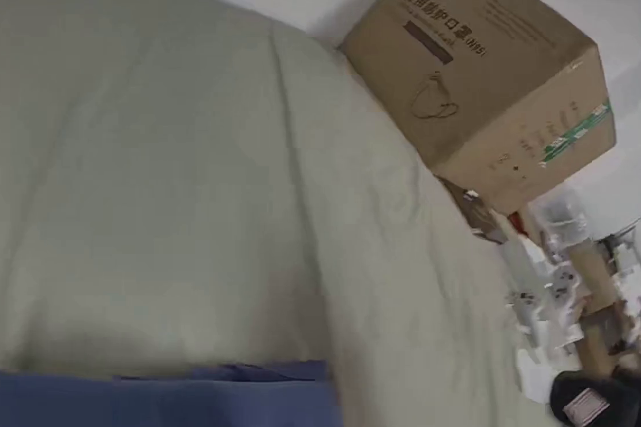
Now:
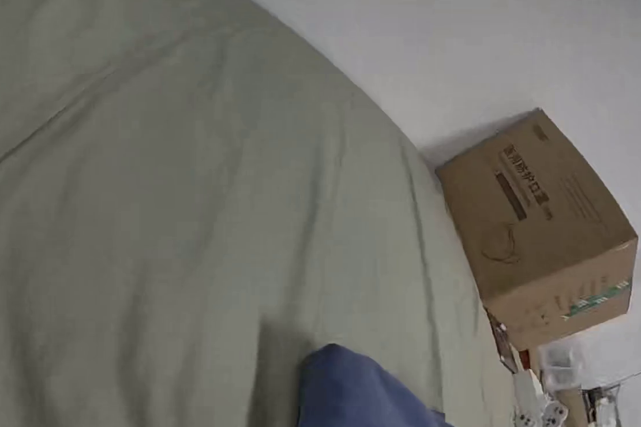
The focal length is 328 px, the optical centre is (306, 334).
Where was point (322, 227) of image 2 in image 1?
[64, 186]
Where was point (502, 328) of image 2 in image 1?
[471, 194]
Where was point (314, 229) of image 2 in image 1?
[46, 197]
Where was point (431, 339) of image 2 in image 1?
[306, 248]
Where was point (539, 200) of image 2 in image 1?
[460, 35]
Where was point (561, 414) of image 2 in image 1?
[572, 279]
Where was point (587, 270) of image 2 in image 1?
[547, 99]
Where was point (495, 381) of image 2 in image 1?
[466, 264]
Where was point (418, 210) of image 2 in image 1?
[292, 92]
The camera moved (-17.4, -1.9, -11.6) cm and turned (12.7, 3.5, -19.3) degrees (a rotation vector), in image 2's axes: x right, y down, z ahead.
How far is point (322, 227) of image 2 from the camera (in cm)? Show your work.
In image 1: (64, 186)
Lens distortion: too large to triangulate
Depth ≈ 32.3 cm
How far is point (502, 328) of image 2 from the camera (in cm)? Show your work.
In image 1: (471, 194)
Lens distortion: too large to triangulate
Depth ≈ 93.8 cm
